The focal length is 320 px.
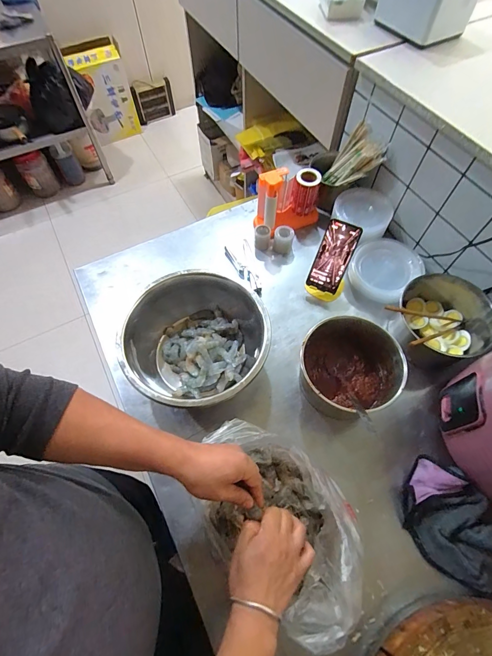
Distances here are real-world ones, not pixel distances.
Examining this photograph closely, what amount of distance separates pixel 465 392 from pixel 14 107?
7.471 feet

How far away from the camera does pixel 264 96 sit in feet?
4.438

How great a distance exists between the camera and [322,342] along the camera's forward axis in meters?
0.722

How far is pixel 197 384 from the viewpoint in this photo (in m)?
0.669

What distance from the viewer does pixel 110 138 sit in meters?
2.241

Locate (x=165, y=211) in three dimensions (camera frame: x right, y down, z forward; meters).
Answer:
(-0.509, -0.741, 2.059)

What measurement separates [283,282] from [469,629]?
68.9cm

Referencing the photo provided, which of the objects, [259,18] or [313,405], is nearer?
[313,405]

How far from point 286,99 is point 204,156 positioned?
33.05 inches

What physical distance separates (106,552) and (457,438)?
57.3 centimetres

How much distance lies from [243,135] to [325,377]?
118.8cm

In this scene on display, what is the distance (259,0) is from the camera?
3.378 ft

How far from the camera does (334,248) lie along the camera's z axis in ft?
2.413

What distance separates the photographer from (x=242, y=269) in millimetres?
816

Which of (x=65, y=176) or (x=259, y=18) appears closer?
(x=259, y=18)

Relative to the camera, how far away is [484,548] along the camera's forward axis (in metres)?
0.528

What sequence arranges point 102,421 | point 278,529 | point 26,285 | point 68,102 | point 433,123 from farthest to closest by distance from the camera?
point 26,285 > point 68,102 > point 433,123 > point 278,529 > point 102,421

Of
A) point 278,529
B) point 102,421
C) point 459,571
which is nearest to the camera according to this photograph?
point 102,421

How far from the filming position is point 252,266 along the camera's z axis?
83.8 centimetres

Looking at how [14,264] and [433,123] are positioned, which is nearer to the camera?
[433,123]

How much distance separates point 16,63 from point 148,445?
196.7cm

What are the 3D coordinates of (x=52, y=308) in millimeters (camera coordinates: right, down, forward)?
(-1073, -107, 1801)

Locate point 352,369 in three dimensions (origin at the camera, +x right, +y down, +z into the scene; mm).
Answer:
(226, 87, 687)
